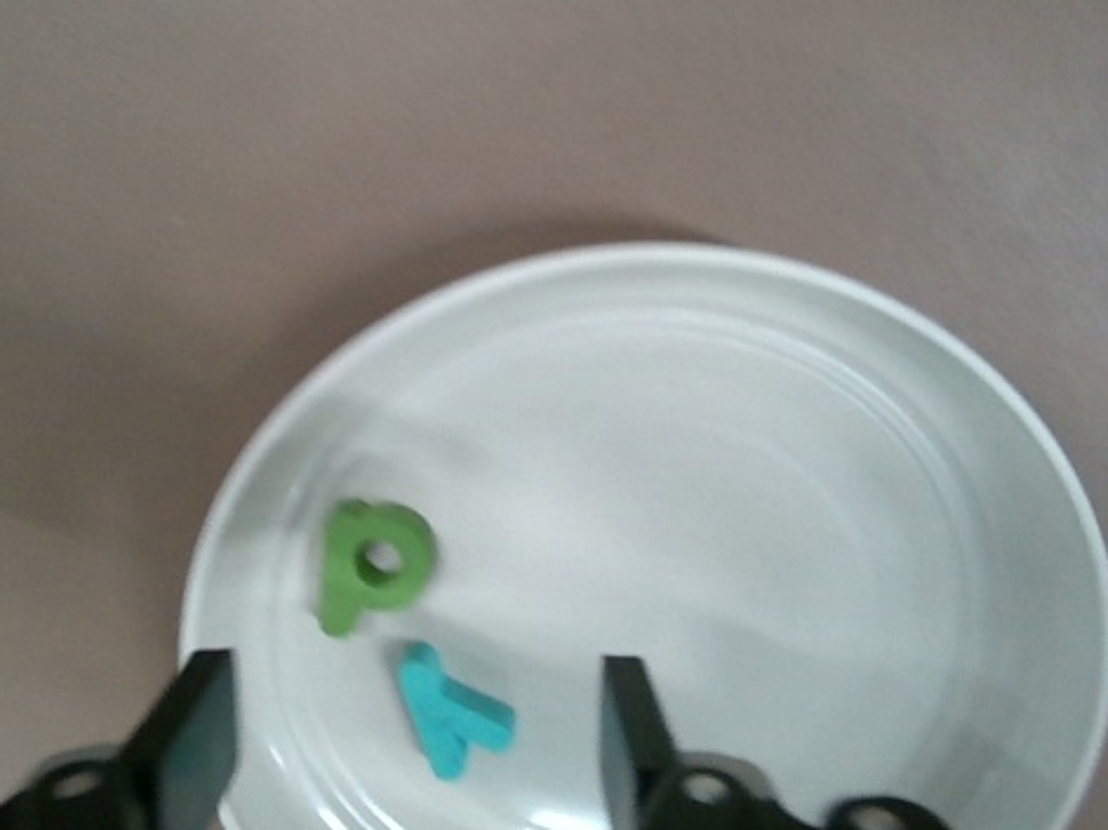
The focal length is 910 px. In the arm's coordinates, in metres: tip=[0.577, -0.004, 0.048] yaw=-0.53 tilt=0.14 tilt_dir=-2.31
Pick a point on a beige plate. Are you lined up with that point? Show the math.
Beige plate: at (855, 509)
Spot straight below the gripper: (440, 573)
Gap right in the image ≈ 0.093 m
Gap up in the image ≈ 0.017 m
Image right, in the arm's axes = (cos(yaw), sin(yaw)) = (cos(-0.53), sin(-0.53)) = (0.863, -0.506)
Image up, in the arm's axes = (-sin(yaw), cos(yaw)) = (0.506, 0.863)
Move = gap right * image right + gap up * image up = 0.093 * (0.863, -0.506) + 0.017 * (0.506, 0.863) = (0.089, -0.032) m
Goal = tip + move = (0.577, -0.004) + (0.089, -0.032) = (0.666, -0.036) m
Distance to move = sqrt(0.089^2 + (-0.032)^2) = 0.095 m
Lined up (within 0.02 m)? 0.095 >= 0.02, so no
